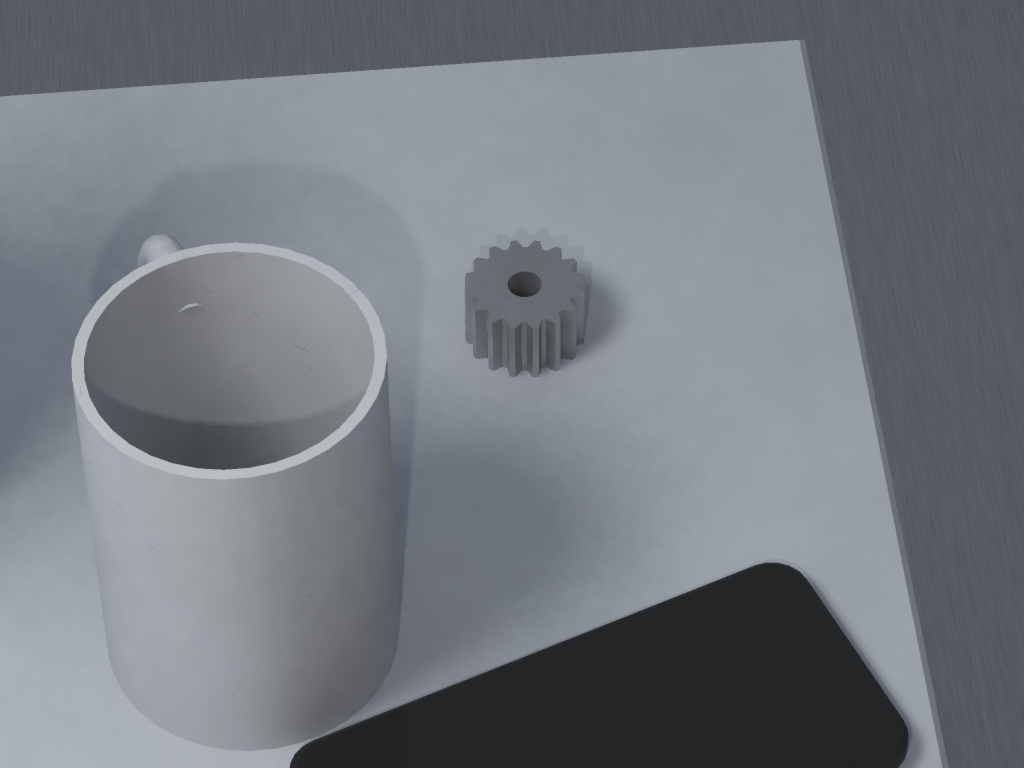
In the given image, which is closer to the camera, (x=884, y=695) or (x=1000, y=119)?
(x=884, y=695)

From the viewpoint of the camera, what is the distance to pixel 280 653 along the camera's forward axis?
1.056 meters

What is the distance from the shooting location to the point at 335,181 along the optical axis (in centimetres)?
121.7

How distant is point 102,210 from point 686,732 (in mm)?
252

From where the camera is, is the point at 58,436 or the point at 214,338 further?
the point at 58,436

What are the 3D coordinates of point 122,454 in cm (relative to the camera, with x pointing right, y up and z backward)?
(-9.3, -1.7, -100.8)

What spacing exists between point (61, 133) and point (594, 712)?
0.266 m

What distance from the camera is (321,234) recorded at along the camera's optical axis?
3.949 ft

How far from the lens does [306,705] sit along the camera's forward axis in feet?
3.528

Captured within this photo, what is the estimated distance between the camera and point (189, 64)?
227.0 centimetres

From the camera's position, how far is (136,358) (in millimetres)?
1063

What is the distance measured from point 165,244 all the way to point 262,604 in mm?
100

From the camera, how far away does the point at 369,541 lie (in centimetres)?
105.0

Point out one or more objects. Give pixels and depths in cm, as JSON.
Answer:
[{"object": "mug", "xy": [244, 553], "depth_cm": 102.3}]

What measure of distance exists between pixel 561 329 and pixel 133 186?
0.141 m

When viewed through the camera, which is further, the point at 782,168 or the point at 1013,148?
the point at 1013,148

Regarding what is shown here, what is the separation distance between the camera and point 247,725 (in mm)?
1076

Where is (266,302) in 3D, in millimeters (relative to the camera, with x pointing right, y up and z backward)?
(-62, 21, -1064)
